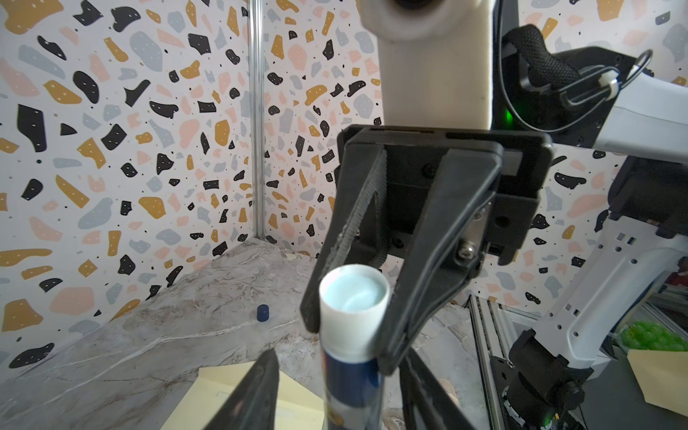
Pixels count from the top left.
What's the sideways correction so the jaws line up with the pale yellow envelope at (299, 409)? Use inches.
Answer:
2.4 in left
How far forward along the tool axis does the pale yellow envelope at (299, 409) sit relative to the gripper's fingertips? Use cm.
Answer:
15.9 cm
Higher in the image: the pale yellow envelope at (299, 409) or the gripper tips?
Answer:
the gripper tips
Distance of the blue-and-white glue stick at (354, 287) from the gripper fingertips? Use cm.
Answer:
3.5 cm
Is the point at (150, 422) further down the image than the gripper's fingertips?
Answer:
yes
